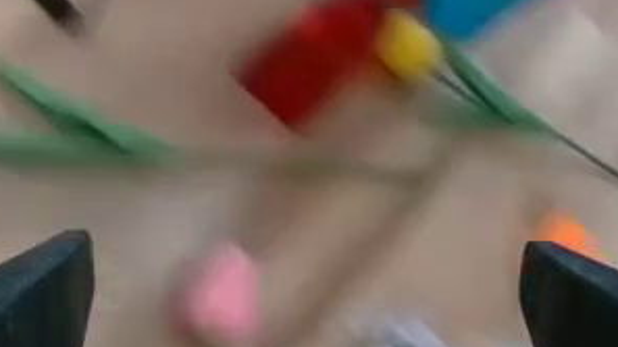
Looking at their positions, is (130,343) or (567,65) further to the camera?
(567,65)

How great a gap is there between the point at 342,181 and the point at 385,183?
0.104 feet

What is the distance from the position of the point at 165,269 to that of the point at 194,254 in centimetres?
1.7

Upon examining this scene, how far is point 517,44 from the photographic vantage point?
1.723 feet

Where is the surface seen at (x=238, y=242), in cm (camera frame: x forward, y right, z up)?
(35.6, -3.8, -3.6)

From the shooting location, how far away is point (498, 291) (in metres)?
0.437

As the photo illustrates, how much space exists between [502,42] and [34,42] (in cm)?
34.1

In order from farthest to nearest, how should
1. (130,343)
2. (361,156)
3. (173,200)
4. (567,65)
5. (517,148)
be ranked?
(567,65)
(517,148)
(361,156)
(173,200)
(130,343)

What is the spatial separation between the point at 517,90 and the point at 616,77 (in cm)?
12.4

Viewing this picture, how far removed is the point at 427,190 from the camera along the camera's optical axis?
17.05 inches

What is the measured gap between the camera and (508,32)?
524mm

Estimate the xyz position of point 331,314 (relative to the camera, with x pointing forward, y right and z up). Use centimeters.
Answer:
(37.1, 1.2, -7.7)

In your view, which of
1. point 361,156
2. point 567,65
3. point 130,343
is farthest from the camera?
point 567,65

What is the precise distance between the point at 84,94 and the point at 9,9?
0.188 feet

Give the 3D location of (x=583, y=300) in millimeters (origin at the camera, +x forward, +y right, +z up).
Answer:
(94, 37, -17)

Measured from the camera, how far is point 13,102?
1.041 feet

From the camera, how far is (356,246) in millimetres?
393

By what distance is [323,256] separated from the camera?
380mm

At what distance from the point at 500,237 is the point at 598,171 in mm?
126

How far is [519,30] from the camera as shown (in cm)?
53.1

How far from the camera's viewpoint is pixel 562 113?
52.6cm

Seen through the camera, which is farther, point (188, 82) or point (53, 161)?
point (188, 82)
